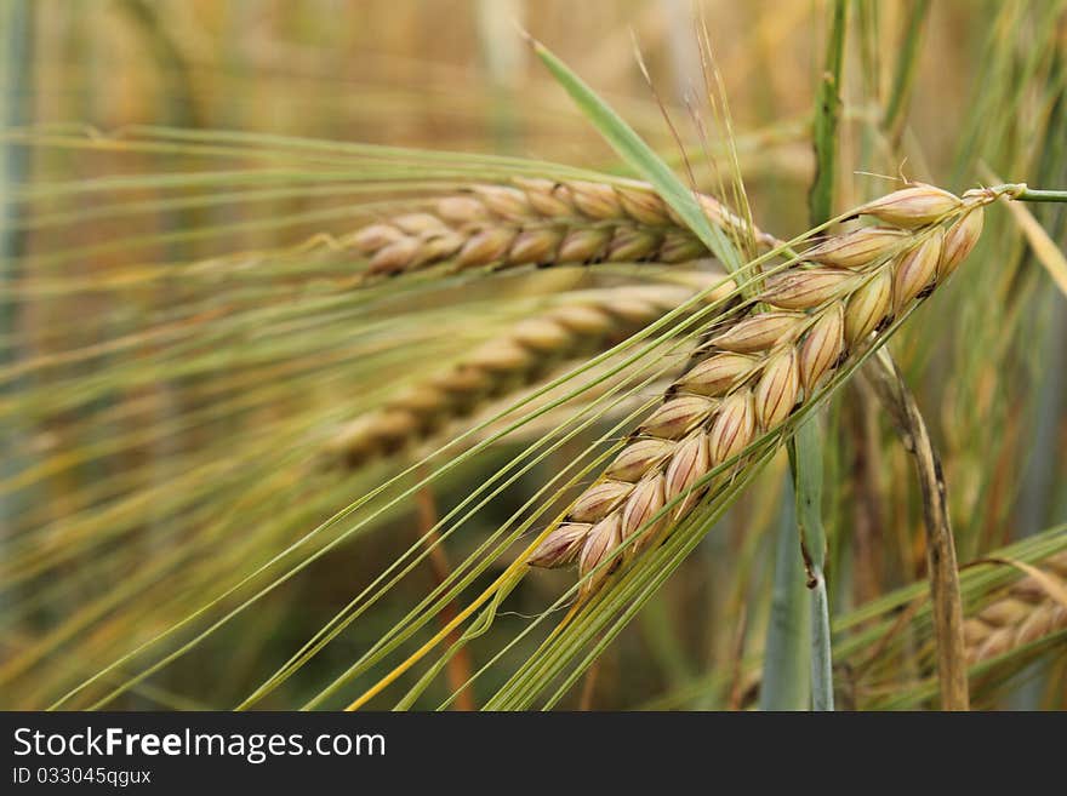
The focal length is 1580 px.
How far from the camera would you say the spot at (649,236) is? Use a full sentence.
The camera sees the spot at (649,236) at a depth of 0.267m.
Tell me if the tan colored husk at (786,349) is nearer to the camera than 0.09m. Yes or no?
no
